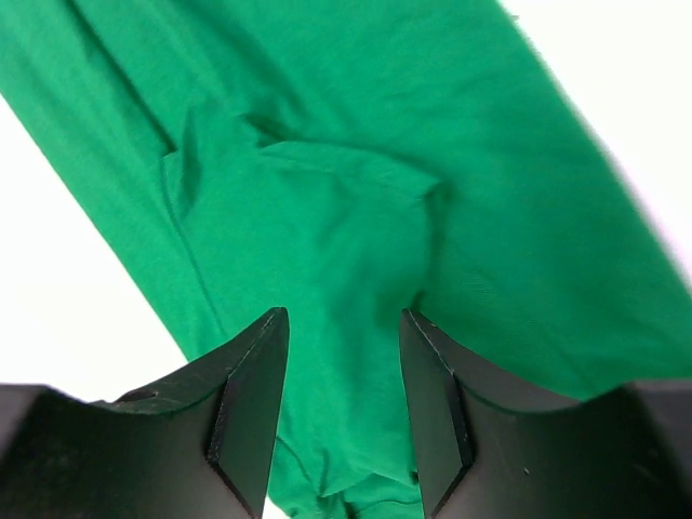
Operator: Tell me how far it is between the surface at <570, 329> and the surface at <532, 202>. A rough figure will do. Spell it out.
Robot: forty-eight millimetres
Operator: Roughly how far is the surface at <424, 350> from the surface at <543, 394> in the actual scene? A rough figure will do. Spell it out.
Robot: thirty-three millimetres
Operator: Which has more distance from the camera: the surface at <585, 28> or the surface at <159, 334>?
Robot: the surface at <159, 334>
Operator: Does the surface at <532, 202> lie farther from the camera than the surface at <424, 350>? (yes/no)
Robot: yes
